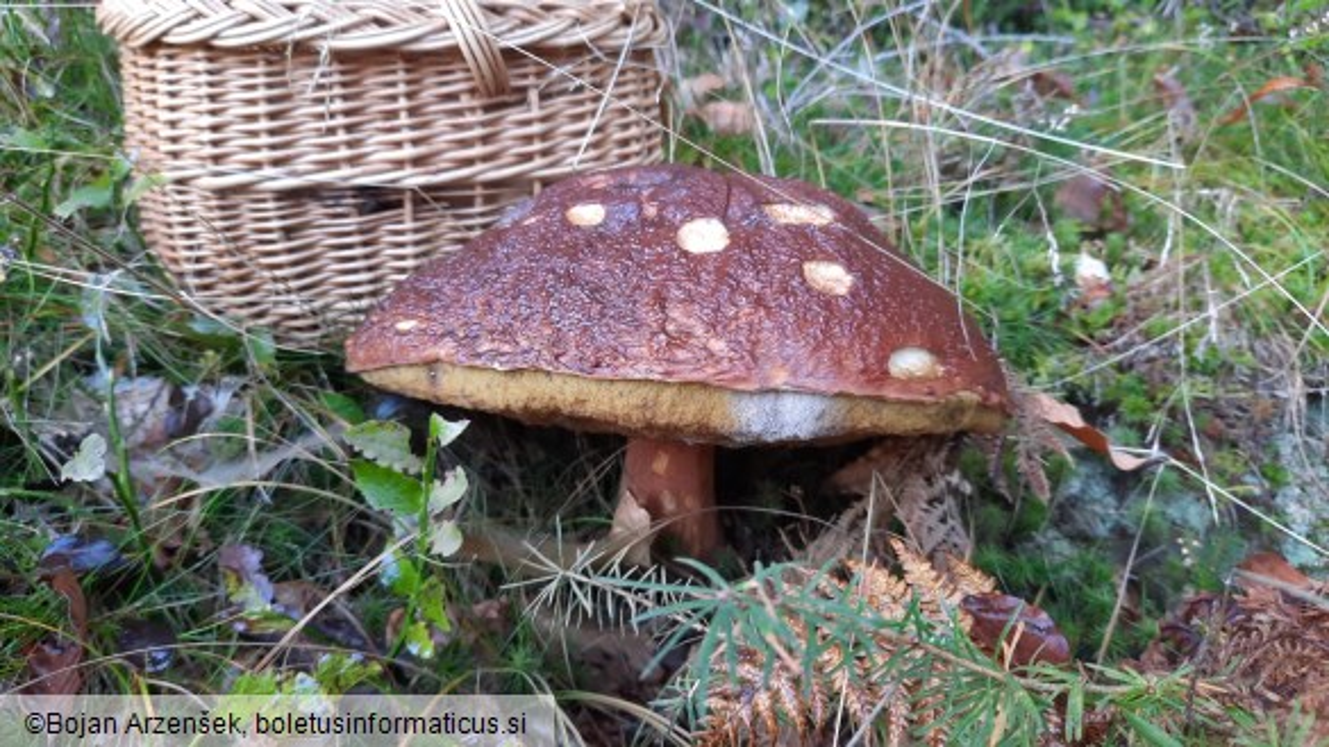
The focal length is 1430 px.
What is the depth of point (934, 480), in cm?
60.2
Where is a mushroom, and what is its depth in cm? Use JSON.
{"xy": [687, 330], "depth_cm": 50.6}
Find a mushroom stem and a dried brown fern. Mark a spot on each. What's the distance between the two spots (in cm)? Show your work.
Mushroom stem: pixel (675, 489), depth ≈ 62.3 cm
Dried brown fern: pixel (857, 664), depth ≈ 45.7 cm
Difference across the image ≈ 7.1 cm
Depth difference = 62.3 - 45.7 = 16.6 cm
Total distance = √(difference across the image² + depth difference²) = √(7.1² + 16.6²) = 18.1 cm
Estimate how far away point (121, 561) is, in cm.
56.9
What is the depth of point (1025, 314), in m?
0.731
